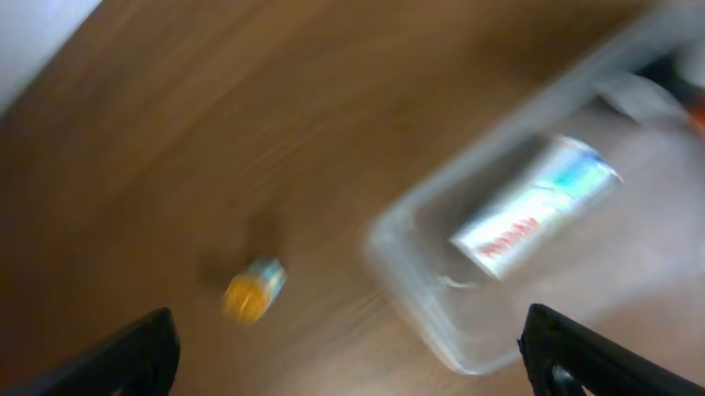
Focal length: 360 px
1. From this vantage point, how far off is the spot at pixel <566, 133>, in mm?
around 310 mm
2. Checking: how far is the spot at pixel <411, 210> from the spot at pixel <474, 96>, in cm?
around 12 cm
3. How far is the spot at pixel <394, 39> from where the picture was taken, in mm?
around 318 mm
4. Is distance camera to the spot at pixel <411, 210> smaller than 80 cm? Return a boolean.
true
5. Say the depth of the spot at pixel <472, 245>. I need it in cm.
around 30 cm
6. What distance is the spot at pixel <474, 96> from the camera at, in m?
around 0.32 m
